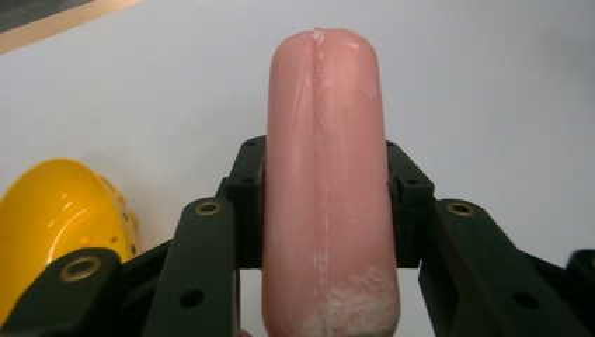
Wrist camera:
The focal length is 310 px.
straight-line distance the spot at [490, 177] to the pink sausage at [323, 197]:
9 inches.
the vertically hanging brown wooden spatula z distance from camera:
Not found.
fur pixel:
Fur not found.
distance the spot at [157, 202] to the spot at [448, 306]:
9 inches.
